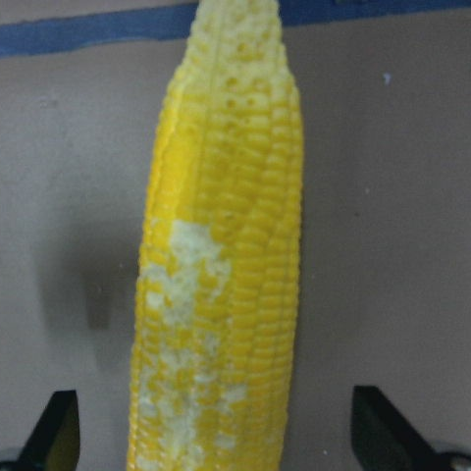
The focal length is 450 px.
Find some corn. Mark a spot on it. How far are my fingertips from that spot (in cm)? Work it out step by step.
Where the fingertips would meet: pixel (211, 400), depth ~ 16.0 cm
Corn: pixel (218, 282), depth ~ 12.1 cm
Ahead = object depth - fingertip depth = 12.1 - 16.0 = -3.9 cm
Right of the fingertips ~ -0.1 cm
Down from the fingertips ~ -4.6 cm
Total distance = sqrt(ahead**2 + right**2 + down**2) = sqrt((-3.9)**2 + (-0.1)**2 + (-4.6)**2) = 6.0 cm
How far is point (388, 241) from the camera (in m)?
0.165
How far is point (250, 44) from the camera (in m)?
0.114
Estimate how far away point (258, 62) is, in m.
0.115
